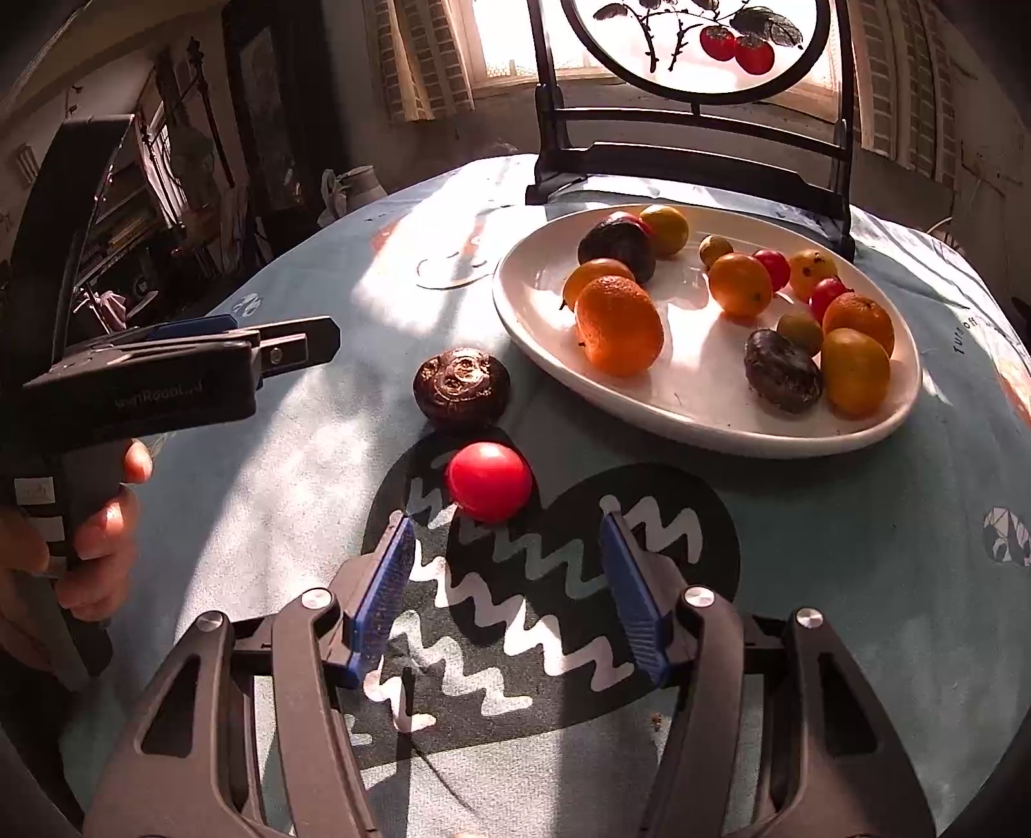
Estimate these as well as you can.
**Question:** What width must the gripper clear to close on the small round red tomato? (Unit: millimetres) Leave out the unit.
**Answer:** 32

**Question:** Is the dark brown wrinkled fruit small enough across to fit a 60 millimetres opening?
**Answer:** yes

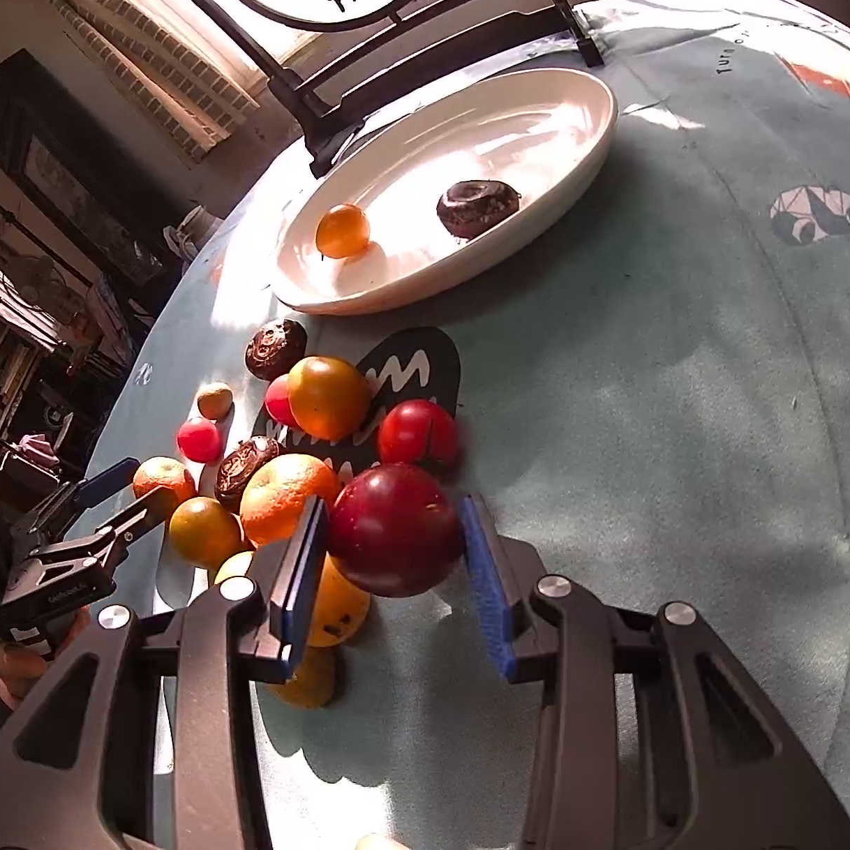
**Question:** What width must the gripper clear to close on the dark red plum? (Unit: millimetres) Leave out the unit.
**Answer:** 35

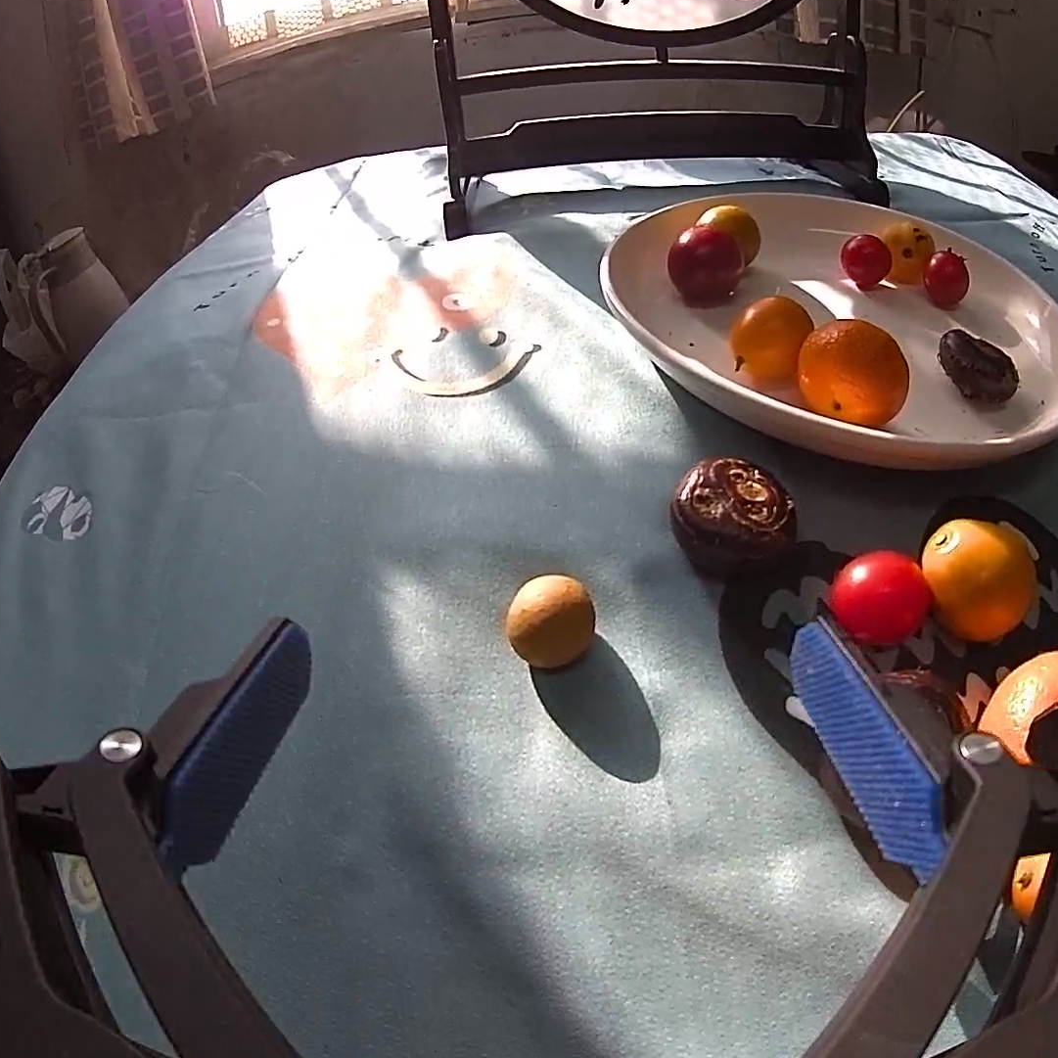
**Question:** What width must the gripper clear to close on the small tan fruit? (Unit: millimetres) Leave out the unit.
**Answer:** 26

